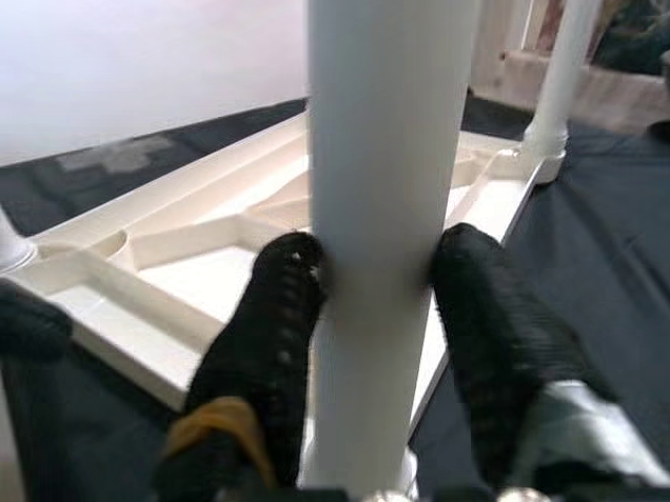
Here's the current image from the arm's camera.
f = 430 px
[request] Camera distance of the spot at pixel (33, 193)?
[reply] 42.5 cm.
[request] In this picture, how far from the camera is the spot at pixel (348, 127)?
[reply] 8.1 cm.
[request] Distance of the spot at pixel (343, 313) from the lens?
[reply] 10.2 cm.
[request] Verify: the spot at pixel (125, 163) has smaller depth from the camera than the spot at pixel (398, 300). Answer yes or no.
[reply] No.
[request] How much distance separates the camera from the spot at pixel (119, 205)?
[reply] 32.9 cm.
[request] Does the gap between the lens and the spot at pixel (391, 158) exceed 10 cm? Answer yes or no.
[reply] No.
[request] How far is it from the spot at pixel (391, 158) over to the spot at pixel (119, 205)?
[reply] 30.4 cm.
